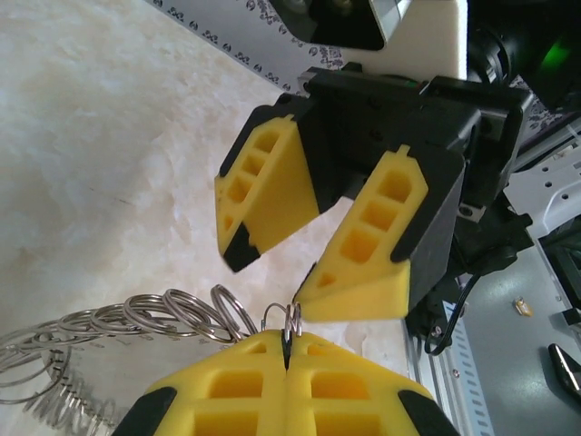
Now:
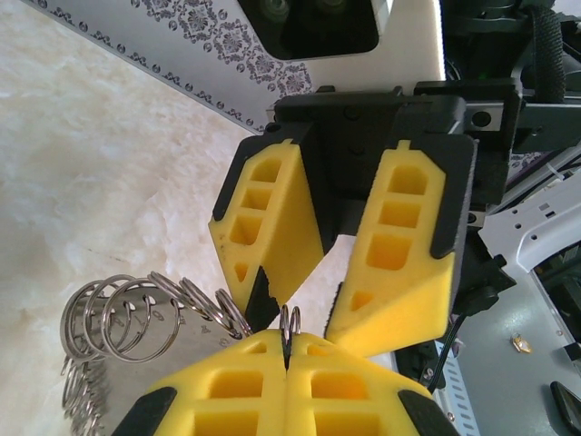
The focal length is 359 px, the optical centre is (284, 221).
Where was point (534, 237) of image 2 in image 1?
[565, 196]
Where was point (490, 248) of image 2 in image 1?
[516, 207]
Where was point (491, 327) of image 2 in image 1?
[496, 290]
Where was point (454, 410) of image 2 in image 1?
[459, 366]
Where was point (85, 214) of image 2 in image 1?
[86, 151]
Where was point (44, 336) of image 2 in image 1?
[46, 277]
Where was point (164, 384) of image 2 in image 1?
on the gripper
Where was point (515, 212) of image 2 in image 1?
[545, 169]
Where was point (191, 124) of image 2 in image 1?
[197, 64]
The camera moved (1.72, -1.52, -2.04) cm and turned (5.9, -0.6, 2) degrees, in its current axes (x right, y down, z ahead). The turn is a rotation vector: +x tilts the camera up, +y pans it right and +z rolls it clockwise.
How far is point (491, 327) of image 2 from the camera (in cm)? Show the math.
Match in image 1: (496, 290)
Lens distortion: small
Corrected for the turn = (496, 290) rotated by (-5.9, 0.6, -2) degrees = (509, 322)
Parallax in x = 509 - 491 = 18 px
Pixels from centre = 509 - 284 = 225 px
Depth = (focal length * move right - pixels from centre * move ahead) / parallax = (359 * 1.72 - 225 * (-2.04)) / 18 = (617.48 - (-459)) / 18 = 1076.48 / 18 = 59.8 cm
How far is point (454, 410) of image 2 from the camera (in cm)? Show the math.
Match in image 1: (459, 366)
Lens distortion: small
Corrected for the turn = (459, 366) rotated by (-5.9, 0.6, -2) degrees = (478, 405)
Parallax in x = 478 - 454 = 24 px
Pixels from centre = 478 - 284 = 194 px
Depth = (focal length * move right - pixels from centre * move ahead) / parallax = (359 * 1.72 - 194 * (-2.04)) / 24 = (617.48 - (-395.76)) / 24 = 1013.24 / 24 = 42.2 cm
